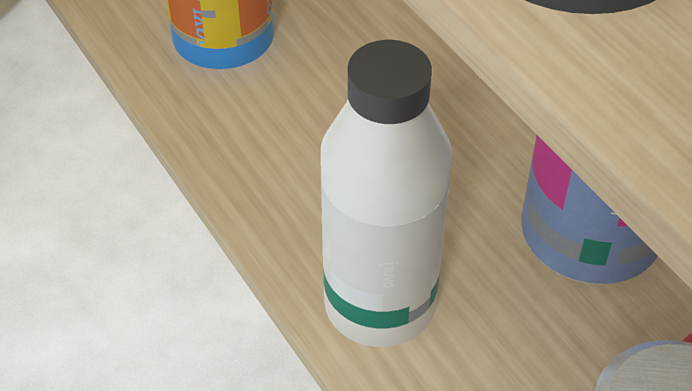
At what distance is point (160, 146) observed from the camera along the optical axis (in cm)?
58.7

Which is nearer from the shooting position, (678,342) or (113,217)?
(678,342)

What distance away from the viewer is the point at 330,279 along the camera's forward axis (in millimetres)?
495

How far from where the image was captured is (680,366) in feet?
1.152

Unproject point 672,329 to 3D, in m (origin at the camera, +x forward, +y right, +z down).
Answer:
(0.518, 0.145, 0.060)

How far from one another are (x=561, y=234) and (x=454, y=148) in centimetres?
9.4

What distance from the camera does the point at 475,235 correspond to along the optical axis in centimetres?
55.1

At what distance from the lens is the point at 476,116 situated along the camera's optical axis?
0.600 meters

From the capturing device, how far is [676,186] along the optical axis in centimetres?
23.5

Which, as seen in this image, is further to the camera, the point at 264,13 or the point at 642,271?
the point at 264,13

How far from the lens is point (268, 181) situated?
572 millimetres

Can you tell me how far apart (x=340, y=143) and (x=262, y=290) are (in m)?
0.121

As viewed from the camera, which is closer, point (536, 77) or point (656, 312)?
point (536, 77)

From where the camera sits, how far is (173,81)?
616mm

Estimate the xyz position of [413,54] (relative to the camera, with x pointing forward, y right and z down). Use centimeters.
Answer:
(42.0, 2.4, -5.1)

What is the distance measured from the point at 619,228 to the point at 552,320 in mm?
54

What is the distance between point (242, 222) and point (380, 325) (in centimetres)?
9.6
